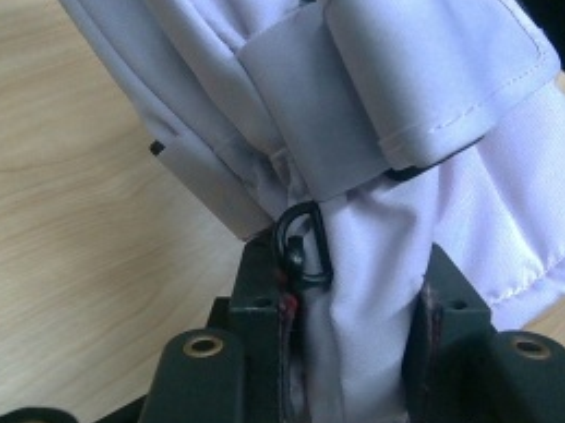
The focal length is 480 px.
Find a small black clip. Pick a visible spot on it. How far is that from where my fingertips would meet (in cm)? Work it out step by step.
Where the fingertips would meet: at (334, 289), depth ≈ 11.4 cm
Small black clip: at (286, 245), depth ≈ 8.7 cm
Forward = object depth - fingertip depth = 8.7 - 11.4 = -2.7 cm
Right of the fingertips ≈ -1.1 cm
Down from the fingertips ≈ -1.0 cm
Distance = sqrt(forward^2 + right^2 + down^2) = sqrt((-2.7)^2 + (-1.1)^2 + (-1.0)^2) = 3.1 cm
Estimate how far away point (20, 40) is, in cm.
26.0
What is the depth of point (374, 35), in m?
0.07
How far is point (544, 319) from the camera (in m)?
0.26
